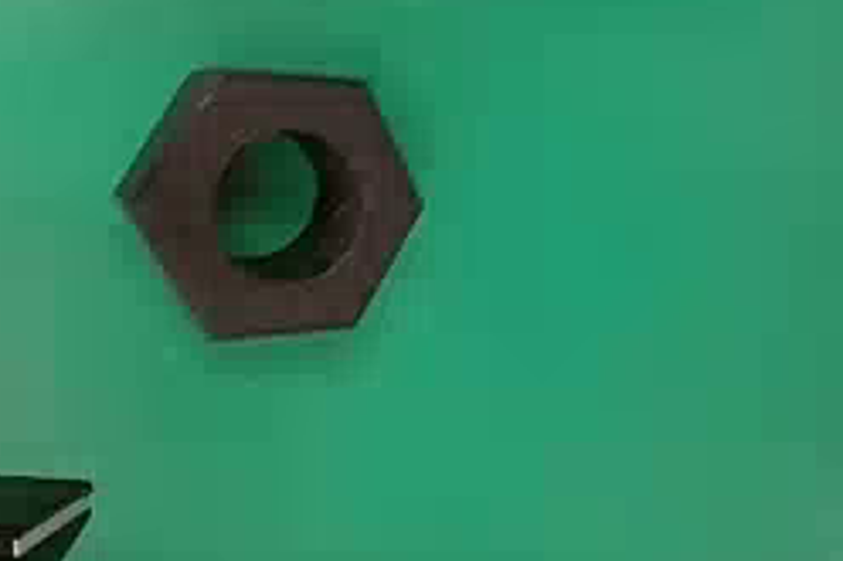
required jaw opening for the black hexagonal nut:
0.097 meters
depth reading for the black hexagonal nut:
0.248 meters
